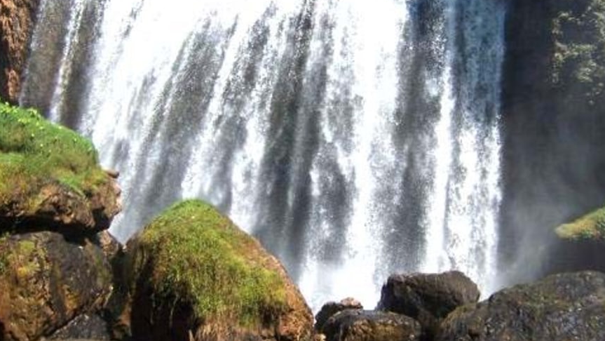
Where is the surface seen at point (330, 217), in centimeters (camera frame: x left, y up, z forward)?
(-71, -118, 1806)

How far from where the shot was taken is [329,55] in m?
20.4

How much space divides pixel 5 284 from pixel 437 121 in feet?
40.2

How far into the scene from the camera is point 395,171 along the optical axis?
60.6 feet

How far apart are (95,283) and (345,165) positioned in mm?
8808

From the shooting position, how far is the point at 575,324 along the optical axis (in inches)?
327

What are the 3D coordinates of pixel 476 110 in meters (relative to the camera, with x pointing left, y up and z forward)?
(-4.66, 1.61, 19.14)

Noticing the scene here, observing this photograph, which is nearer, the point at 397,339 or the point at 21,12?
the point at 397,339

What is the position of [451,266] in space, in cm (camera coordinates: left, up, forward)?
(-357, -230, 1716)

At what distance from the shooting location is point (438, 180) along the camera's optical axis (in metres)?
18.3

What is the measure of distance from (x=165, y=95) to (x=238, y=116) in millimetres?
2618

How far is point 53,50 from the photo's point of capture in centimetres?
2252

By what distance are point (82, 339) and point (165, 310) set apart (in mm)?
1205

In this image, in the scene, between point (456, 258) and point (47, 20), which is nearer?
point (456, 258)

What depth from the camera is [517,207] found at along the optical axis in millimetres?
17849

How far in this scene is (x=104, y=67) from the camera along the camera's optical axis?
2221 cm

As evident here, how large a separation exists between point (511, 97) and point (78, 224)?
39.9 feet

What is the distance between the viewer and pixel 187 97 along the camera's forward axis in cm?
2076

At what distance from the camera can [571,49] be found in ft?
59.9

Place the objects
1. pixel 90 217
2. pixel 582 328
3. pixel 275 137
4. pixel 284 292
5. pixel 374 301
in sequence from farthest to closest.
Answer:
1. pixel 275 137
2. pixel 374 301
3. pixel 90 217
4. pixel 284 292
5. pixel 582 328

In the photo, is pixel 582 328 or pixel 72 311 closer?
pixel 582 328

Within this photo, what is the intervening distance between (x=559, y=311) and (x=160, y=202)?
12.7 metres

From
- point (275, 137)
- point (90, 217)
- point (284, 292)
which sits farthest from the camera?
point (275, 137)
